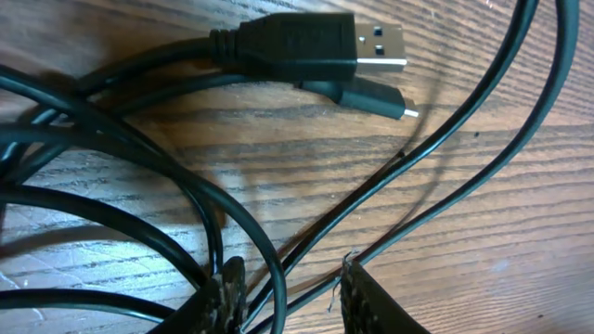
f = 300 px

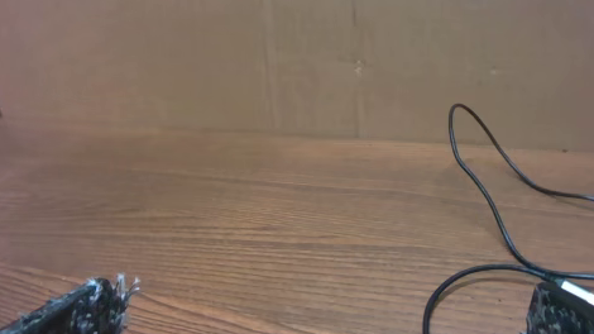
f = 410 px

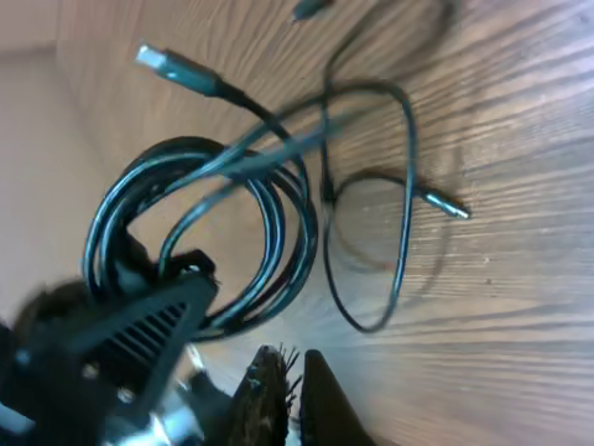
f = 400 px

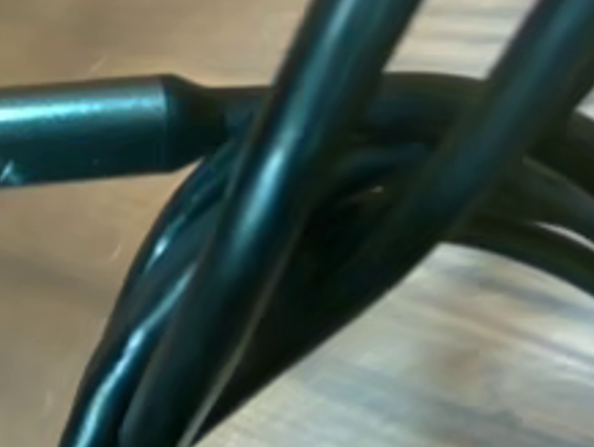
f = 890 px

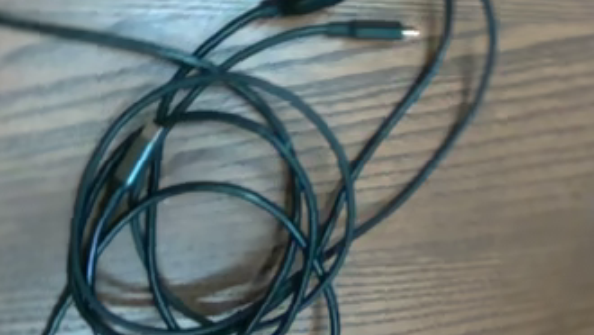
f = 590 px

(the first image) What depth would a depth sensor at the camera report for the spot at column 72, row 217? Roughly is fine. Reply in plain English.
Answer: It's about 9 cm away.
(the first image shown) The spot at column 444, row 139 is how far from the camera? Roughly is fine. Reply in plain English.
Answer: Looks like 11 cm.
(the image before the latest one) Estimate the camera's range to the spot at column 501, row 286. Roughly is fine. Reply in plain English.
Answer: About 25 cm from the camera.
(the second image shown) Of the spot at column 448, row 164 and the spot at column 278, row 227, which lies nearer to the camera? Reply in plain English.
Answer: The spot at column 278, row 227 is closer to the camera.
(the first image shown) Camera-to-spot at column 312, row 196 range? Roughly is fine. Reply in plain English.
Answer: It's roughly 12 cm from the lens.
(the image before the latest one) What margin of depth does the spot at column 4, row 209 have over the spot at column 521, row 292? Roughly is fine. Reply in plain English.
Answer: Around 5 cm deeper.
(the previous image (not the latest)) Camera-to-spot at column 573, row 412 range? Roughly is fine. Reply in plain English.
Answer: It's about 25 cm away.
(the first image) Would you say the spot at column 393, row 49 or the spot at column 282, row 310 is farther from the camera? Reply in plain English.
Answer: The spot at column 282, row 310 is the farther one.
